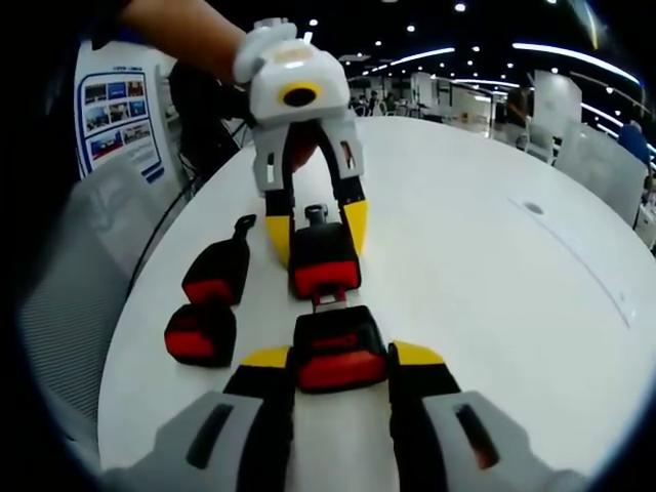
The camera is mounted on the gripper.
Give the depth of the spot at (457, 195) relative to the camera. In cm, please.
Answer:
Approximately 27.7 cm
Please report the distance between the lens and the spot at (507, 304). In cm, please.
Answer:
Approximately 13.0 cm
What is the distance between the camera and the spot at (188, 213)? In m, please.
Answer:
Approximately 0.337 m
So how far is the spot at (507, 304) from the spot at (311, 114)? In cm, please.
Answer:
Approximately 21.6 cm
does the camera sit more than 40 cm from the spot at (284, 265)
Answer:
No
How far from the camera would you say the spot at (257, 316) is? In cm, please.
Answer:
Approximately 15.4 cm
